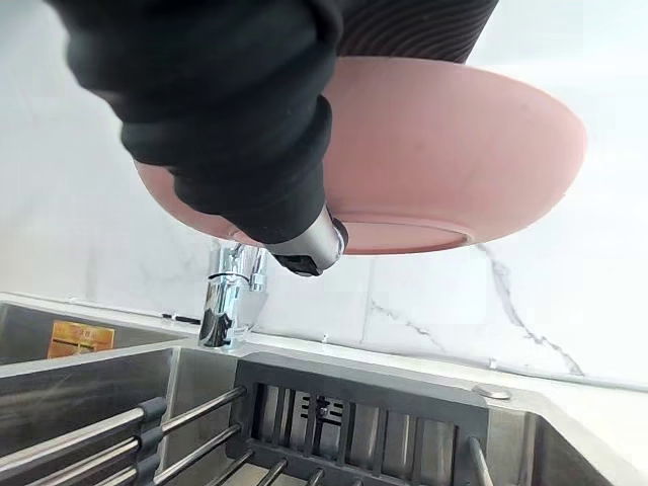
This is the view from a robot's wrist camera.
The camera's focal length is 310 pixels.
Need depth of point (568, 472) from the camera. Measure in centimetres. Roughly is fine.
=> roughly 14 cm
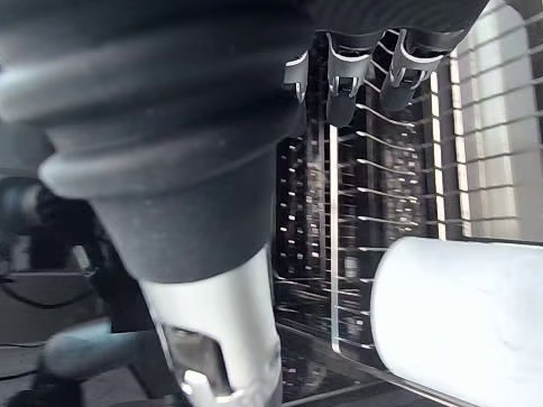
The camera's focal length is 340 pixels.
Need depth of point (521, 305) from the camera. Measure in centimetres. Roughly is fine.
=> roughly 14 cm
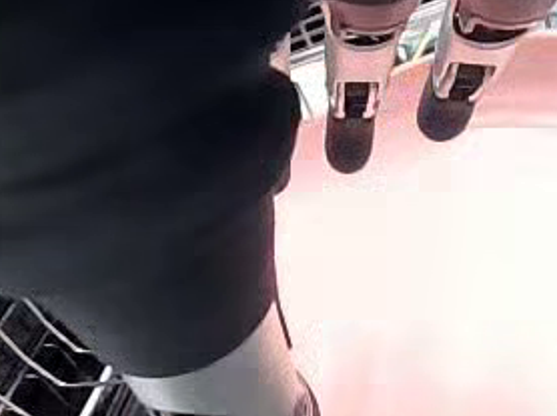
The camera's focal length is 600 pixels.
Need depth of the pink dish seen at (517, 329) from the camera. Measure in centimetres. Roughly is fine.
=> roughly 17 cm
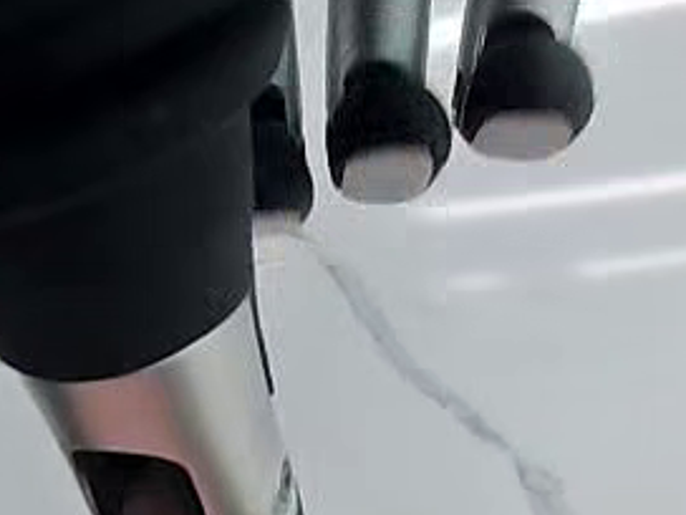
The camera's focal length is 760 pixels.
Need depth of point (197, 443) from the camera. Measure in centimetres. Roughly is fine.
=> roughly 7 cm
